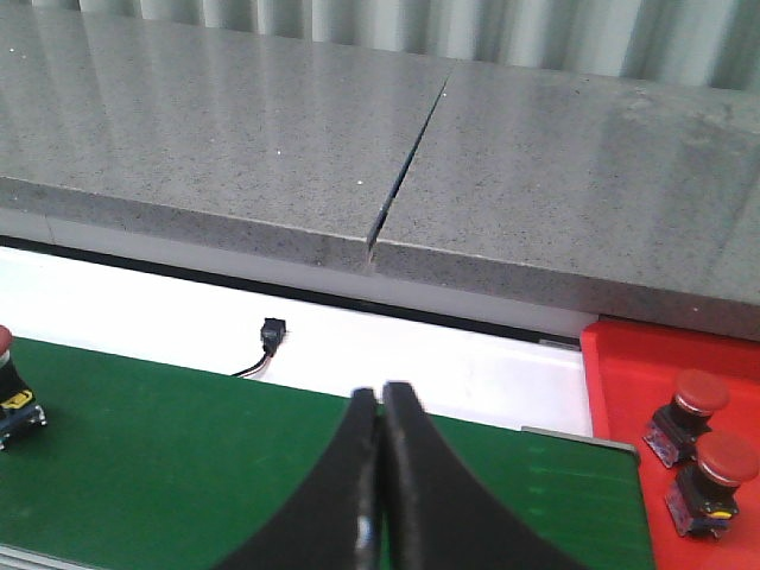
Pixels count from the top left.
[INFO] the red button at <727, 457> from gripper fingertips: 35.7 centimeters.
